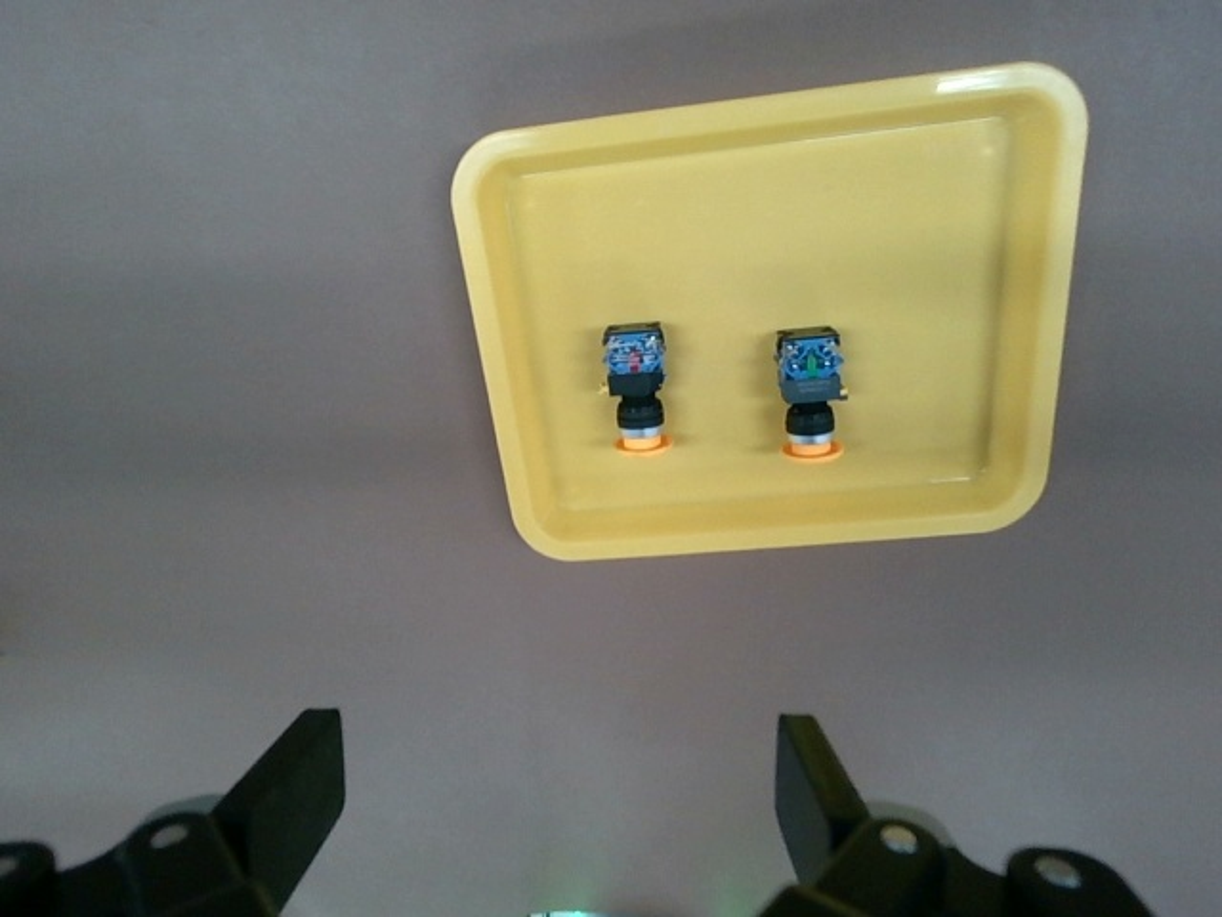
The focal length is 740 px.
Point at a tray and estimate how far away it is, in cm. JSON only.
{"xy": [764, 230], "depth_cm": 43.0}
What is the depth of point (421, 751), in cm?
60.5
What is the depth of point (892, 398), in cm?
46.4
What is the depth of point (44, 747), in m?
0.63
